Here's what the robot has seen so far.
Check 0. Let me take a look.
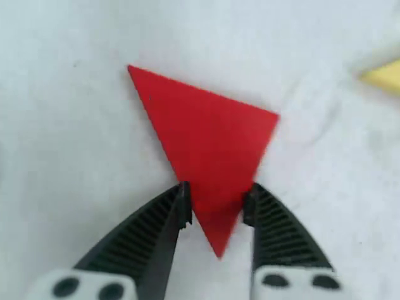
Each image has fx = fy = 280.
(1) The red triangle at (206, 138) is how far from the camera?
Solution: About 13.4 cm.
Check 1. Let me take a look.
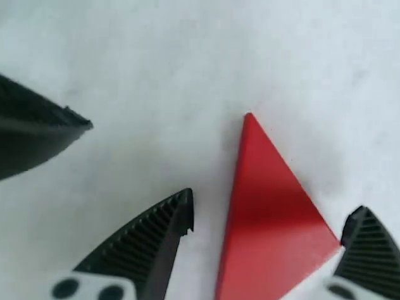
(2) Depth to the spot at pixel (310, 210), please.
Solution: About 14.2 cm.
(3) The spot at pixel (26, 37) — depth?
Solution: About 12.3 cm.
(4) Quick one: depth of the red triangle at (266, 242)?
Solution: About 14.1 cm.
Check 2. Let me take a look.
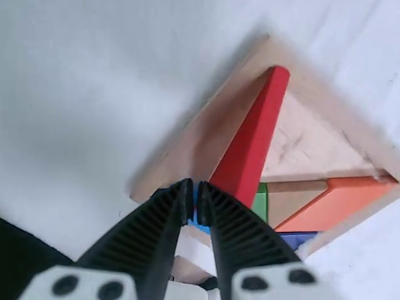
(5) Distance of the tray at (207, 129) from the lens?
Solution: About 14.7 cm.
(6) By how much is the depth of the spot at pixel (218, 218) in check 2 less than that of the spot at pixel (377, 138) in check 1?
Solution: 4.8 cm.
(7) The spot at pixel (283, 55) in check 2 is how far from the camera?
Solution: About 13.0 cm.
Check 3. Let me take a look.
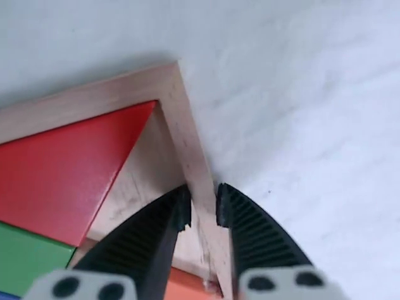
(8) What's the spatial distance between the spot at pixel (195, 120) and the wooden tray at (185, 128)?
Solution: About 0.9 cm.
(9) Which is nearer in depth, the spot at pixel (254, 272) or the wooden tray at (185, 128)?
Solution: The spot at pixel (254, 272).
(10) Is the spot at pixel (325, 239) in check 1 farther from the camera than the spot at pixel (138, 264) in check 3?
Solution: Yes.
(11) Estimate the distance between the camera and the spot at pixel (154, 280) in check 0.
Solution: About 9.2 cm.
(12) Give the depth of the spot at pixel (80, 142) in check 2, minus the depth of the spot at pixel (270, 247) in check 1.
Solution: 2.2 cm.
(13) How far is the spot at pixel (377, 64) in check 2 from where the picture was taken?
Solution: About 13.2 cm.
